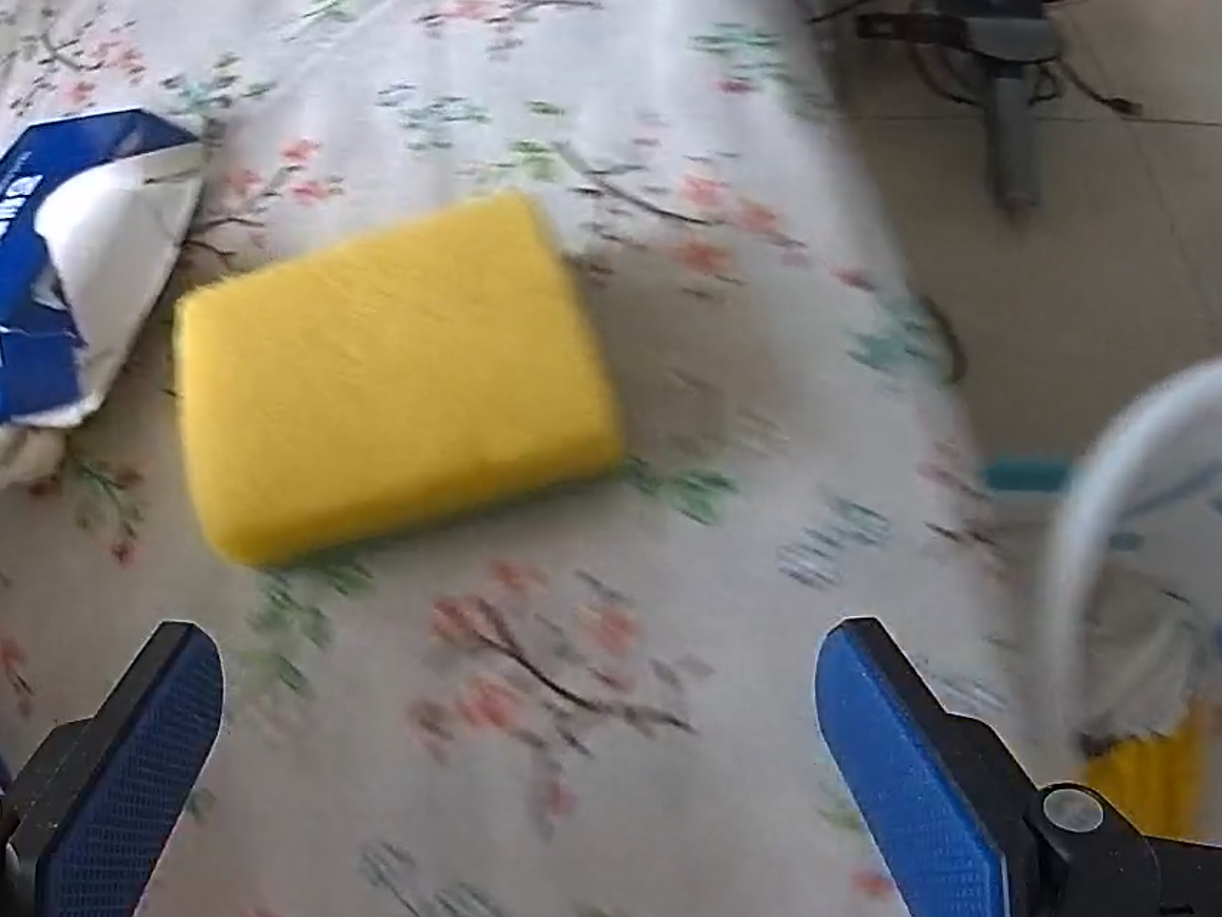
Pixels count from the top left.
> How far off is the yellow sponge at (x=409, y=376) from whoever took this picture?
About 0.172 meters
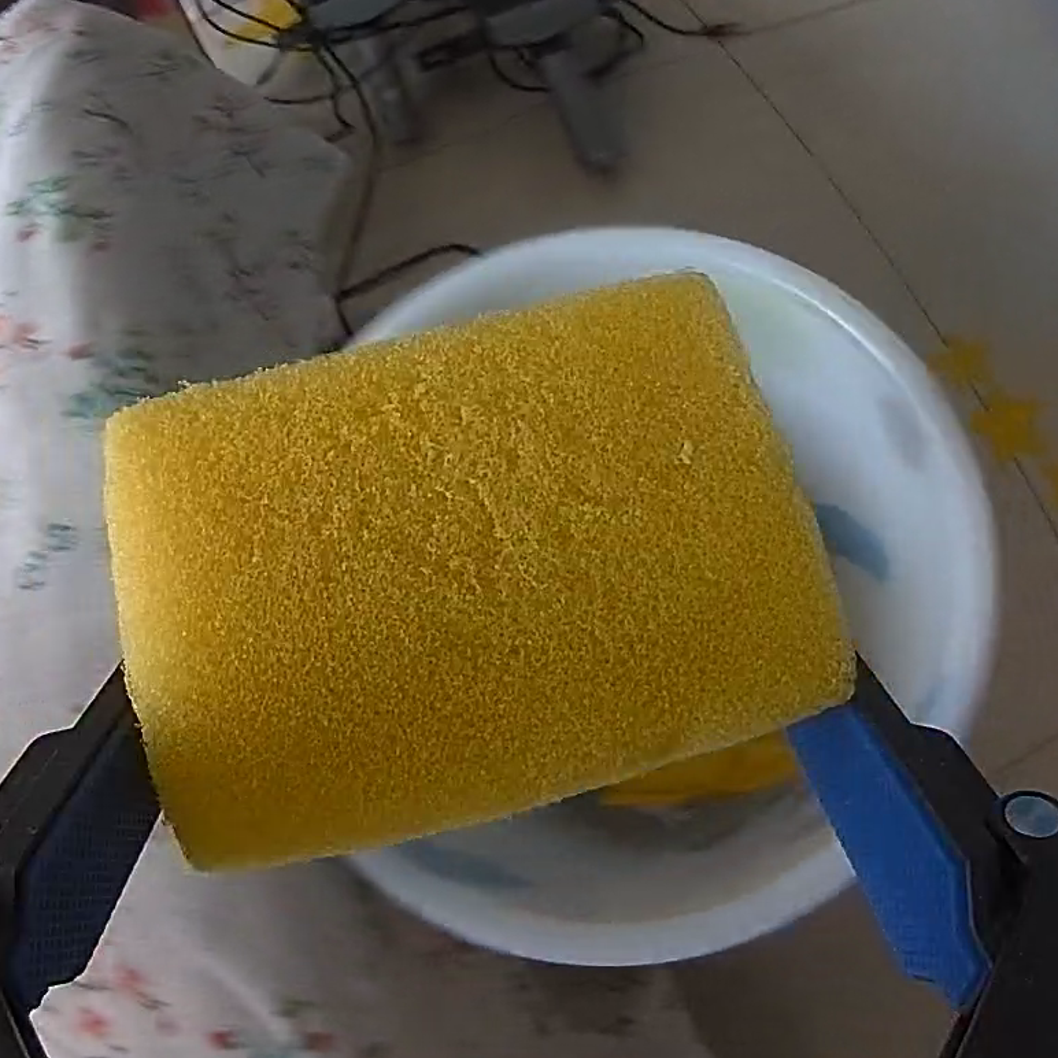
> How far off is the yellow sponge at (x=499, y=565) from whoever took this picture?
About 0.093 meters
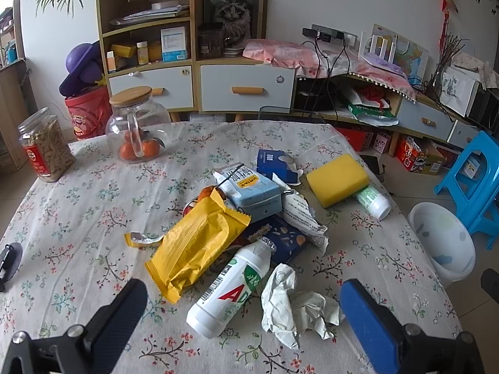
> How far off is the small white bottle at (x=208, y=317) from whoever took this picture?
About 0.193 meters
